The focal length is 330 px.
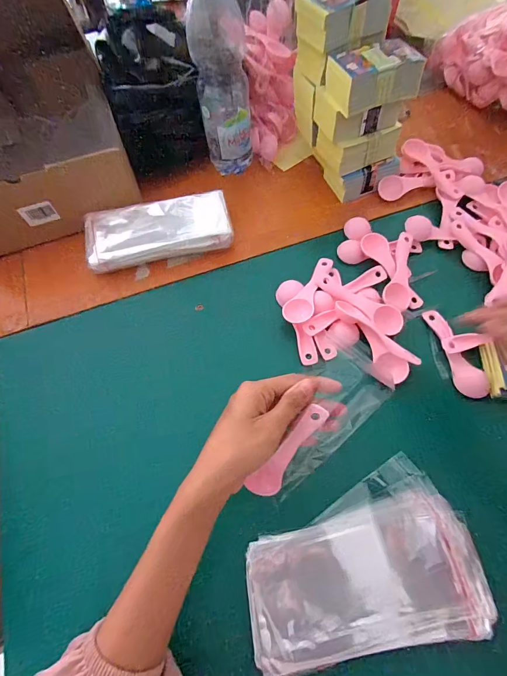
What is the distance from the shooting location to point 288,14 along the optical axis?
0.449 meters

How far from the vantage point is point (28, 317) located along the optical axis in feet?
1.423

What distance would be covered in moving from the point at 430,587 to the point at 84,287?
49.2cm

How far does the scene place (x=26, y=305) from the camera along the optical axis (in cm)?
44.0

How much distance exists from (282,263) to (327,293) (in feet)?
0.310

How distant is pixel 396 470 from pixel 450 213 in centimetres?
36.0

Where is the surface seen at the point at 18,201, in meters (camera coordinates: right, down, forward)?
(-0.337, -0.196, 0.478)

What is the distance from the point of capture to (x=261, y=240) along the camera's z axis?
0.475 metres

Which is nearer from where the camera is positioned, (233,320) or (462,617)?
(462,617)

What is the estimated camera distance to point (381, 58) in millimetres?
370

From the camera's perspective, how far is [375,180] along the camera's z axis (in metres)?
0.481

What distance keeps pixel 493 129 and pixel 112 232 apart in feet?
2.071

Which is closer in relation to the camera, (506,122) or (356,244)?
(356,244)

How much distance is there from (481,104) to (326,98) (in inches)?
13.11

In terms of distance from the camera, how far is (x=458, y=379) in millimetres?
373

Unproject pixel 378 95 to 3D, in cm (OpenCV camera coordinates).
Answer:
(14.5, -28.0, 38.5)

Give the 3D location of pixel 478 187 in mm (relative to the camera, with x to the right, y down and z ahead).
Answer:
(321, -216, 476)

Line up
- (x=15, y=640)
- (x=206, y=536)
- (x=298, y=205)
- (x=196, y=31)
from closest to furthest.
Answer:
(x=206, y=536) → (x=15, y=640) → (x=196, y=31) → (x=298, y=205)

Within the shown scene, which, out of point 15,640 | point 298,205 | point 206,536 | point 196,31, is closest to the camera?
point 206,536

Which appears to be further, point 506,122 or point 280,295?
point 506,122

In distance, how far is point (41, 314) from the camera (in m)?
0.436

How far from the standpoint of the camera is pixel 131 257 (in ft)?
1.382

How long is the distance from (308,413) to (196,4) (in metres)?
0.424
